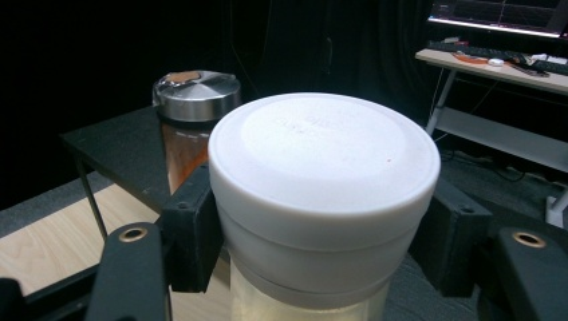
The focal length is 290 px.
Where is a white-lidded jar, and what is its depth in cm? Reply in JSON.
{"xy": [324, 163], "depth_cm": 6.6}
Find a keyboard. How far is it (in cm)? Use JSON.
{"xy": [478, 51], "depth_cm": 152.7}
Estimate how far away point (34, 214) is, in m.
1.191
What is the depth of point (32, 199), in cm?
124.9
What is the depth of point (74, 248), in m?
0.442
